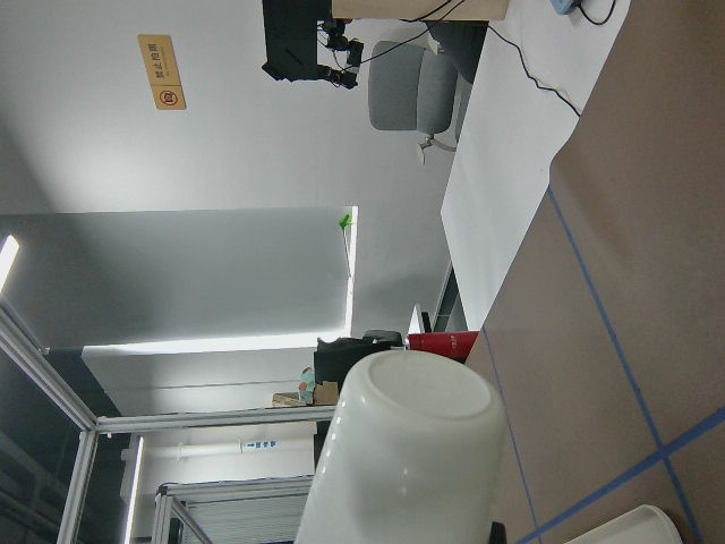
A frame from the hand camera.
- Is the orange wall sign at pixel (167, 74) less than 1000 mm away from where the picture was taken? Reply YES or NO.
= NO
- Is pixel (571, 309) less than 1000 mm away from where the picture was taken? Reply YES or NO.
= YES
- Is pixel (648, 425) less than 1000 mm away from where the picture was taken? Reply YES or NO.
= YES
- Is pixel (367, 490) less than 400 mm away from where the picture was taken? Reply YES or NO.
= YES
- Is pixel (133, 100) less than 1000 mm away from where the picture was taken? Reply YES or NO.
= NO
- Is pixel (624, 169) less than 360 mm away from where the picture was taken? Reply YES or NO.
= NO
- Using depth, how far is pixel (664, 461) from the orange wall sign at pixel (167, 74)? [millimetres] Leave out the unit.
= 2690
- Less than 900 mm from the camera: is that where pixel (664, 461) is? Reply YES or NO.
= YES
